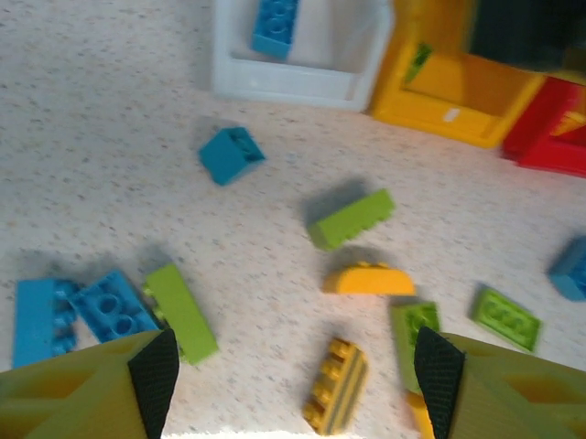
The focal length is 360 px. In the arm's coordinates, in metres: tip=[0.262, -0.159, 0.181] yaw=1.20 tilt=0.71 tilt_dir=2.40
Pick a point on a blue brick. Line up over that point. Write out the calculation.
Blue brick: pixel (43, 313)
Going straight down, the gripper lands at: (228, 307)
Gap right in the picture ≈ -0.107 m
Gap up in the picture ≈ 0.000 m
Picture right, in the arm's axes = (cos(yaw), sin(yaw)) = (cos(1.20), sin(1.20)) = (0.362, 0.932)
Picture up, in the arm's axes = (-sin(yaw), cos(yaw)) = (-0.932, 0.362)
Move = gap right × picture right + gap up × picture up = -0.107 × (0.362, 0.932) + 0.000 × (-0.932, 0.362) = (-0.039, -0.100) m
Target = tip + move = (0.262, -0.159) + (-0.039, -0.100) = (0.223, -0.259) m
Distance to move = √((-0.039)² + (-0.100)²) = 0.107 m
Lined up to begin with (within 0.02 m)? 0.107 ≥ 0.02, so no
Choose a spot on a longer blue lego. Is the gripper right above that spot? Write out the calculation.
Longer blue lego: pixel (108, 305)
Going straight down, the gripper lands at: (228, 307)
Gap right in the picture ≈ -0.076 m
Gap up in the picture ≈ 0.004 m
Picture right, in the arm's axes = (cos(yaw), sin(yaw)) = (cos(1.20), sin(1.20)) = (0.362, 0.932)
Picture up, in the arm's axes = (-sin(yaw), cos(yaw)) = (-0.932, 0.362)
Move = gap right × picture right + gap up × picture up = -0.076 × (0.362, 0.932) + 0.004 × (-0.932, 0.362) = (-0.031, -0.069) m
Target = tip + move = (0.262, -0.159) + (-0.031, -0.069) = (0.231, -0.228) m
Distance to move = √((-0.031)² + (-0.069)²) = 0.076 m
Lined up (within 0.02 m)? 0.076 ≥ 0.02, so no
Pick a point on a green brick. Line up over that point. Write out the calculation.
Green brick: pixel (166, 285)
Going straight down, the gripper lands at: (228, 307)
Gap right in the picture ≈ -0.042 m
Gap up in the picture ≈ 0.016 m
Picture right, in the arm's axes = (cos(yaw), sin(yaw)) = (cos(1.20), sin(1.20)) = (0.362, 0.932)
Picture up, in the arm's axes = (-sin(yaw), cos(yaw)) = (-0.932, 0.362)
Move = gap right × picture right + gap up × picture up = -0.042 × (0.362, 0.932) + 0.016 × (-0.932, 0.362) = (-0.030, -0.033) m
Target = tip + move = (0.262, -0.159) + (-0.030, -0.033) = (0.232, -0.192) m
Distance to move = √((-0.030)² + (-0.033)²) = 0.045 m
Lined up to begin with (within 0.02 m)? 0.045 ≥ 0.02, so no
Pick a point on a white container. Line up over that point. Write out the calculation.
White container: pixel (341, 38)
Going straight down, the gripper lands at: (228, 307)
Gap right in the picture ≈ 0.084 m
Gap up in the picture ≈ 0.223 m
Picture right, in the arm's axes = (cos(yaw), sin(yaw)) = (cos(1.20), sin(1.20)) = (0.362, 0.932)
Picture up, in the arm's axes = (-sin(yaw), cos(yaw)) = (-0.932, 0.362)
Move = gap right × picture right + gap up × picture up = 0.084 × (0.362, 0.932) + 0.223 × (-0.932, 0.362) = (-0.177, 0.159) m
Target = tip + move = (0.262, -0.159) + (-0.177, 0.159) = (0.085, 0.000) m
Distance to move = √((-0.177)² + 0.159²) = 0.238 m
Lined up to begin with (within 0.02 m)? 0.238 ≥ 0.02, so no
